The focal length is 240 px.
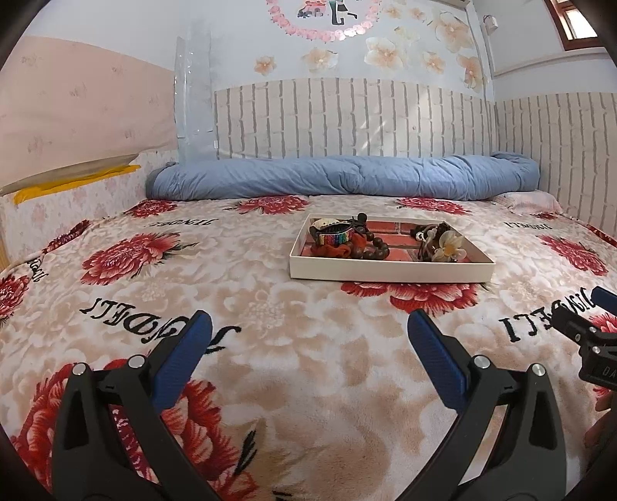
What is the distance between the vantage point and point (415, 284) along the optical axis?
32.3 cm

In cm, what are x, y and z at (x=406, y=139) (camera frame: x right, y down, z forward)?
(57.4, -62.0, 121.6)

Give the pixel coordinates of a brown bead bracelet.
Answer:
[372,249]

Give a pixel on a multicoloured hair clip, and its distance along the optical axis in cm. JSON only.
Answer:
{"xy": [334, 235], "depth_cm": 37.9}

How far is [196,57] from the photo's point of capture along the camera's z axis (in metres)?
1.045

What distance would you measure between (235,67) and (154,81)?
0.500 metres

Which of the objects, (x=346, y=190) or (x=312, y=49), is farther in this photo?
(x=312, y=49)

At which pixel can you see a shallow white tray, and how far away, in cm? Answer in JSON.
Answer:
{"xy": [390, 270], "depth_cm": 31.8}

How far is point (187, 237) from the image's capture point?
1.689 feet

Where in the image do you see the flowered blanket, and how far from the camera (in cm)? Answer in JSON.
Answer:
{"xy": [270, 328], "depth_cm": 24.8}

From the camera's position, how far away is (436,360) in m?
0.077

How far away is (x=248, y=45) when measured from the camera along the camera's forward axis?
1.036 meters

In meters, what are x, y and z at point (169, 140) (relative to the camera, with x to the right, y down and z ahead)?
(-0.805, -0.610, 1.112)

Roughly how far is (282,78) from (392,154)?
784 millimetres

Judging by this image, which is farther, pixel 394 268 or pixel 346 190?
pixel 346 190

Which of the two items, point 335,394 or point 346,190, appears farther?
point 346,190

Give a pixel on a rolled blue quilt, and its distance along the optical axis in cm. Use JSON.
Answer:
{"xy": [339, 177], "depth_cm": 91.1}

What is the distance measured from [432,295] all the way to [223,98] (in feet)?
4.845

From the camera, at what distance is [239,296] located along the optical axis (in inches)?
11.85

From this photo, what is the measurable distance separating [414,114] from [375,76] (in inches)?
12.57

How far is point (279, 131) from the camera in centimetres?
125.4

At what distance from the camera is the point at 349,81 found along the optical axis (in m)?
1.112
